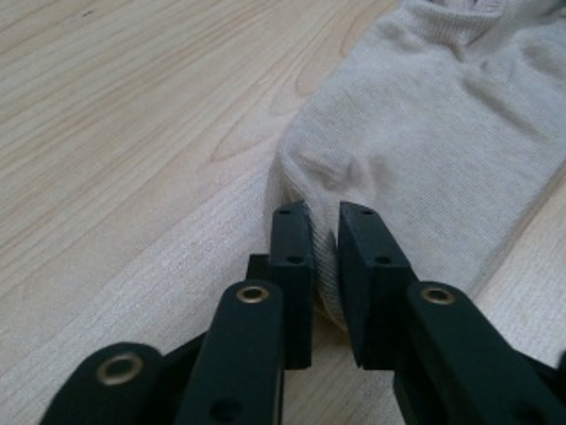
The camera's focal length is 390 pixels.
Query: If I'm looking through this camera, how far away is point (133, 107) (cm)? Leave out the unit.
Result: 15.6
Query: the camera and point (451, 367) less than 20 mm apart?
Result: No.
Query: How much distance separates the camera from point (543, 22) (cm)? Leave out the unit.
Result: 17.1
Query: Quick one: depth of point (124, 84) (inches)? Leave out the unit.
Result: 6.4
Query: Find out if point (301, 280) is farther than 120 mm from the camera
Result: No.
